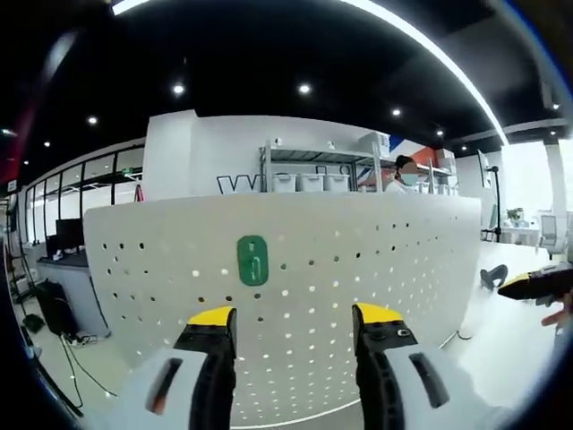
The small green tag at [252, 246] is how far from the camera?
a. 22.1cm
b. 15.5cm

b

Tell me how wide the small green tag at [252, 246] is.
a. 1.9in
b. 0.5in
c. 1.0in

c

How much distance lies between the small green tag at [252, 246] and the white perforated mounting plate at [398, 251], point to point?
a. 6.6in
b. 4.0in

a

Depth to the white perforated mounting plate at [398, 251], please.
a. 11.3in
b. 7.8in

b

